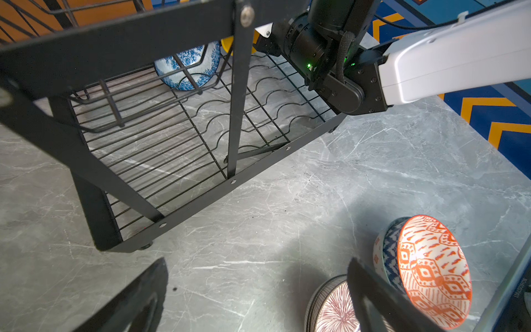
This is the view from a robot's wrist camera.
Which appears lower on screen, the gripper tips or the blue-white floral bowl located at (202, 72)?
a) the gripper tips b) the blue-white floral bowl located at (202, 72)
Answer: a
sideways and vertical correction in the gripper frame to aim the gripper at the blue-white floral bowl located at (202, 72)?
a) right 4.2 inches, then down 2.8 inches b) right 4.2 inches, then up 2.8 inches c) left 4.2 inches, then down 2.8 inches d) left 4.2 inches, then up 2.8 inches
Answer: d
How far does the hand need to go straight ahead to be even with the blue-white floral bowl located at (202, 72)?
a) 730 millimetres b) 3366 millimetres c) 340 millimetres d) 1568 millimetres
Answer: c
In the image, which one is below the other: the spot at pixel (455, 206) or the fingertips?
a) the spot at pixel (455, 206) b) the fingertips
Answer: b
